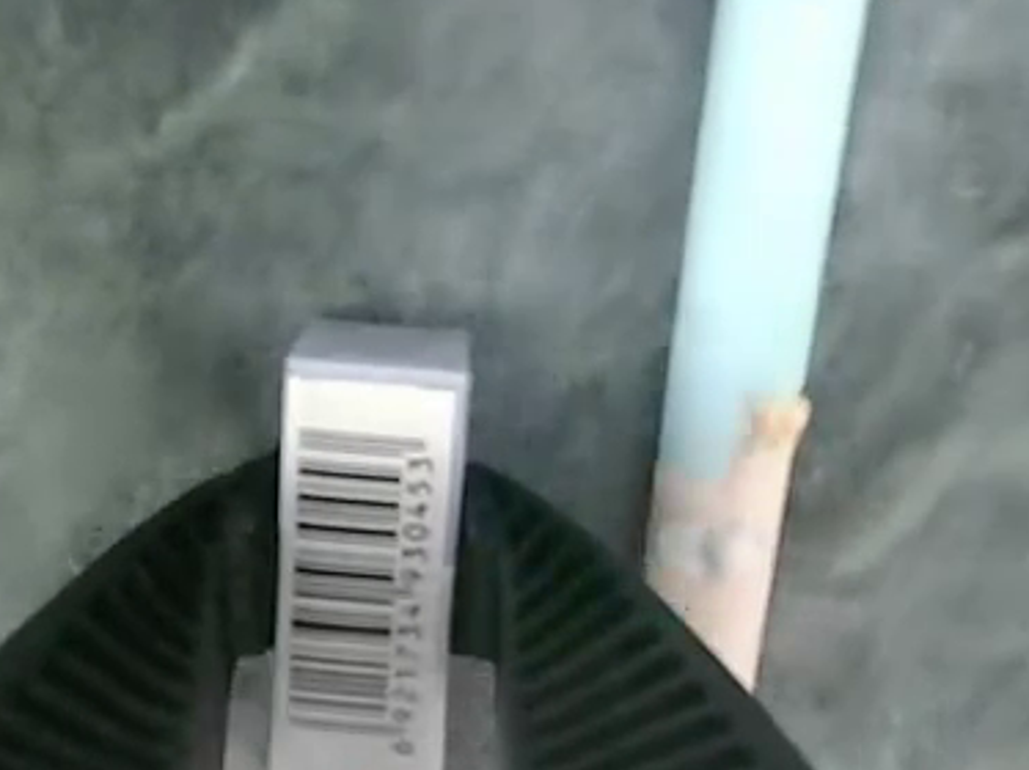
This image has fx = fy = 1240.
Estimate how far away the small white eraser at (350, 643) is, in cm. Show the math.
True size ≈ 1.6 cm
Endpoints: (277, 640), (448, 647)
Size in the image = √((448 - 277)² + (647 - 640)²) = 171 px
Depth = focal length · true size / size in the image = 1240 · 1.6 / 171 = 11.6 cm
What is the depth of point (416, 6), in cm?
11.1
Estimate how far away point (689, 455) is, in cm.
11.5
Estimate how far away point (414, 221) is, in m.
0.12
